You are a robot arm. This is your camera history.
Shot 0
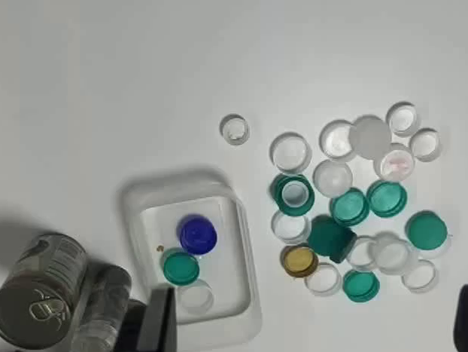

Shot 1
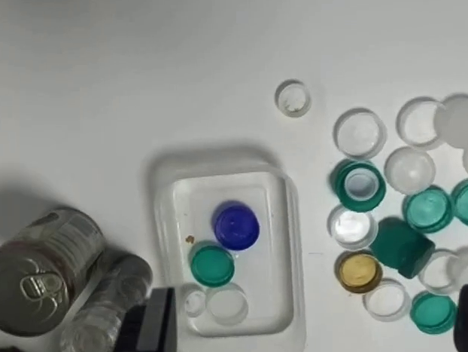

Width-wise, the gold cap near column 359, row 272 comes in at 4.3 centimetres.
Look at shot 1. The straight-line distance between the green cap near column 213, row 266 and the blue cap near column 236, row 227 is 4.3 centimetres.
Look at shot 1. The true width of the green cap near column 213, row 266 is 4.2 centimetres.
